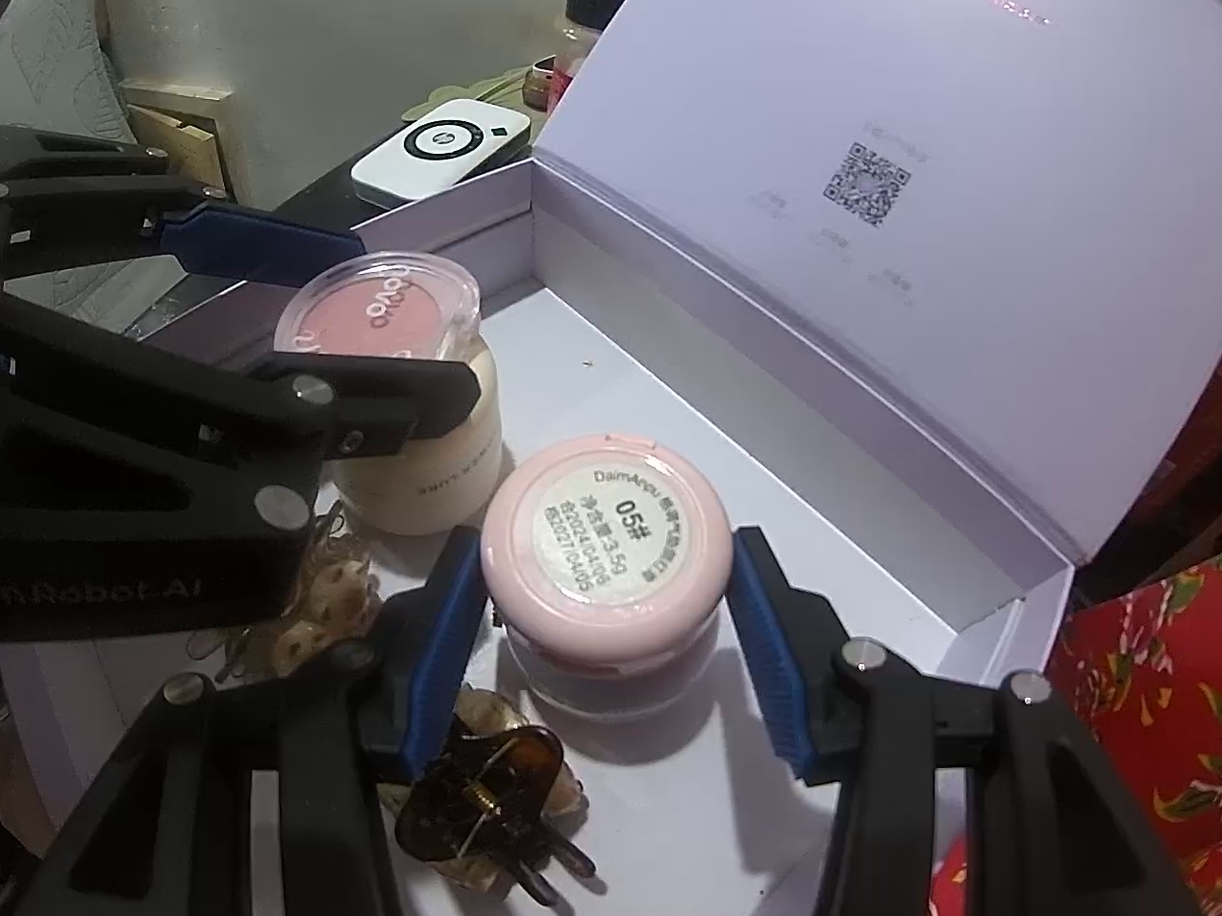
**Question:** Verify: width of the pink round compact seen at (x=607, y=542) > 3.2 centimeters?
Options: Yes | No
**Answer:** Yes

